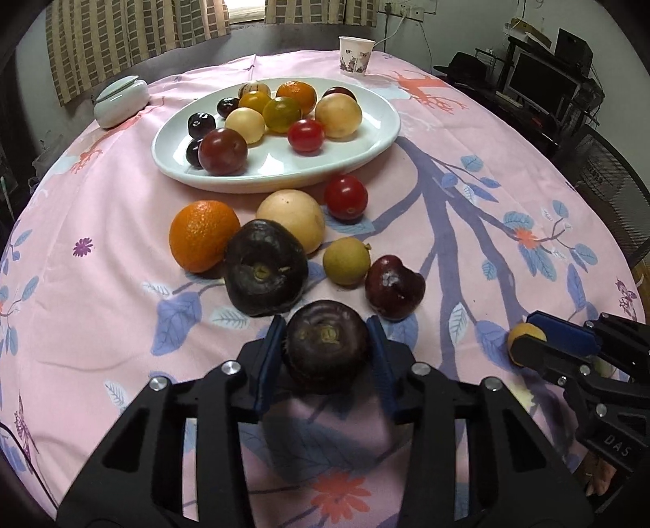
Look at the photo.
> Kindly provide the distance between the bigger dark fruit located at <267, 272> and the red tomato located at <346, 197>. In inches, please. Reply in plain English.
distance from the bigger dark fruit located at <267, 272> to the red tomato located at <346, 197> is roughly 2.9in
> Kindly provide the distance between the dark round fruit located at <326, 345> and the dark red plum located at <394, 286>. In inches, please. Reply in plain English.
distance from the dark round fruit located at <326, 345> to the dark red plum located at <394, 286> is roughly 1.7in
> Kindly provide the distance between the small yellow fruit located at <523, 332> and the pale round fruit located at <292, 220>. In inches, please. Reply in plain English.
distance from the small yellow fruit located at <523, 332> to the pale round fruit located at <292, 220> is roughly 5.8in
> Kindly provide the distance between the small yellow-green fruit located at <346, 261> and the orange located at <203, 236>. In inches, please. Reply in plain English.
distance from the small yellow-green fruit located at <346, 261> to the orange located at <203, 236> is roughly 3.0in
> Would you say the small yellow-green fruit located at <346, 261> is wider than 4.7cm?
no
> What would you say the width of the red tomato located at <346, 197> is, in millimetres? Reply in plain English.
The physical width of the red tomato located at <346, 197> comes out to 30mm.
